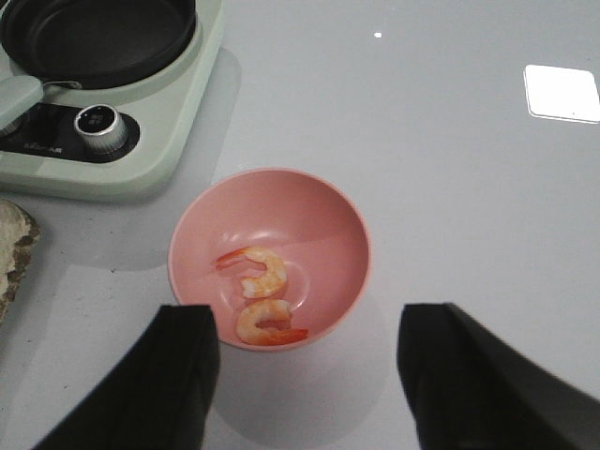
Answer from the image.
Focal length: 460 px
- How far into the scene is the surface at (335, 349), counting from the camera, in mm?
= 332
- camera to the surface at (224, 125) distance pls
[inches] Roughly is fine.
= 17
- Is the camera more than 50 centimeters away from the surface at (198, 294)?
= nope
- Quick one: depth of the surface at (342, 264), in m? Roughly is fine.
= 0.33
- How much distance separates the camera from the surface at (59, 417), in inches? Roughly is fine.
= 12
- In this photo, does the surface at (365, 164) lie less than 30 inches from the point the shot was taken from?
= yep
